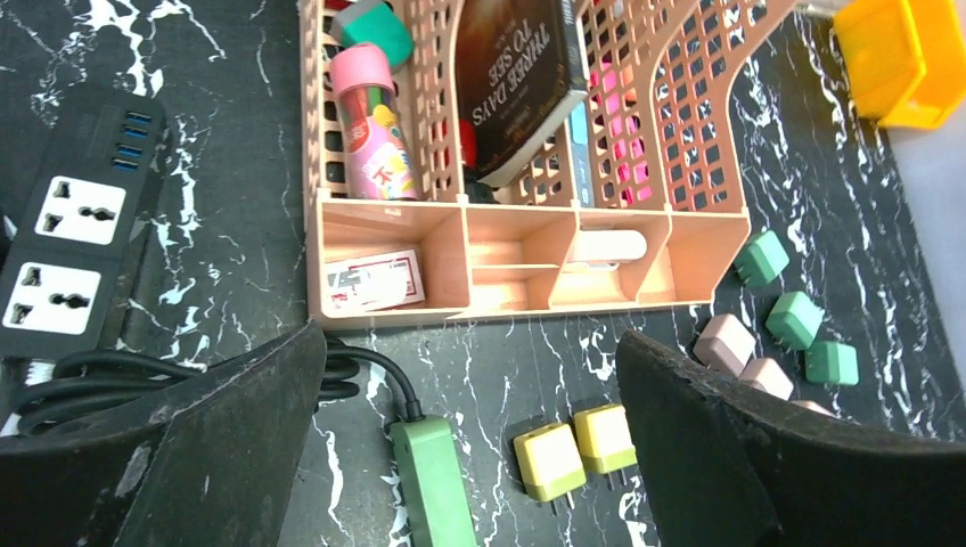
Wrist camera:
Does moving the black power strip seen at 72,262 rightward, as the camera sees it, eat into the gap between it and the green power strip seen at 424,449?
Yes.
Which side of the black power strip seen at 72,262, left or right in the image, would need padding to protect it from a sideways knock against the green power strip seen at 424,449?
Right.
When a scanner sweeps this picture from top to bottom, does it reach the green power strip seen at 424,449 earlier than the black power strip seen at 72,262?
No.
